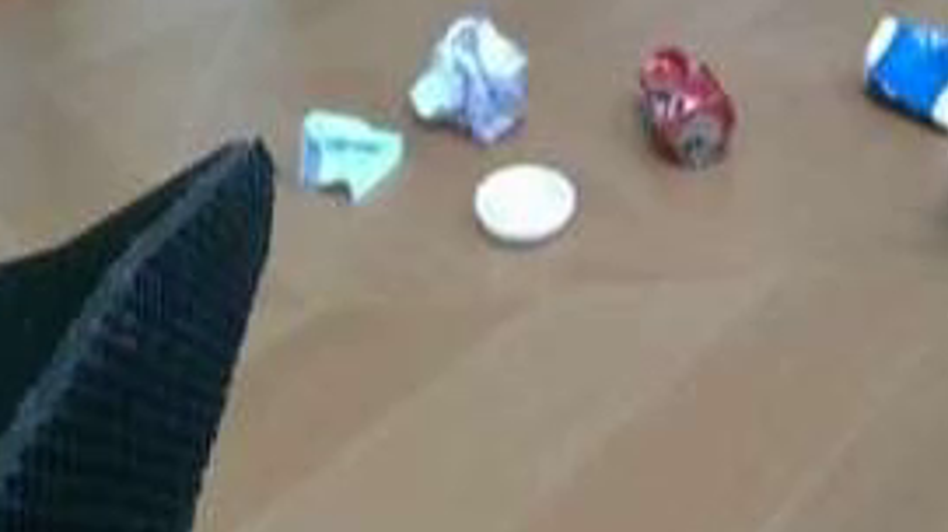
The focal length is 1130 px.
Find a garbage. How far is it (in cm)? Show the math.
Pixel: (676, 106)
Endpoints: (666, 46), (706, 165)
Size in pixels = √((706 − 666)² + (165 − 46)²) = 126 px
Real size ≈ 12.6 cm
Depth = focal length × real size / size in pixels = 1130 × 12.6 / 126 = 113.0 cm
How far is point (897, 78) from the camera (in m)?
1.170
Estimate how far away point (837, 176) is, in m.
1.098
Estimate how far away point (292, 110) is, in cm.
123.1
